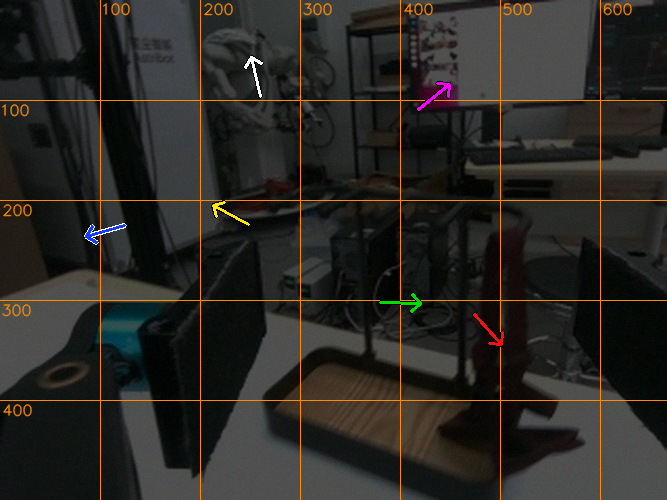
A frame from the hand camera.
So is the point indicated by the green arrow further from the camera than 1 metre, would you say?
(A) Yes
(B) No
A
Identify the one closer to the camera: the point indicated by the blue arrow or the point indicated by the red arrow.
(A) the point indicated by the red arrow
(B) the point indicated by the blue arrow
A
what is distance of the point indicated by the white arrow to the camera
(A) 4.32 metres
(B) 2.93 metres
B
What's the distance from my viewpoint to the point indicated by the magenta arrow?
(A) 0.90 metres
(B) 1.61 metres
B
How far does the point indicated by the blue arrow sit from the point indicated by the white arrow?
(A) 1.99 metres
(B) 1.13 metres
A
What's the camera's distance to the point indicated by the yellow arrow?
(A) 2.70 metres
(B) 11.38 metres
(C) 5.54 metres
A
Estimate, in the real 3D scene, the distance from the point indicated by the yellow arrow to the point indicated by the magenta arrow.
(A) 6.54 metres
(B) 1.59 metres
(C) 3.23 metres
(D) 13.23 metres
B
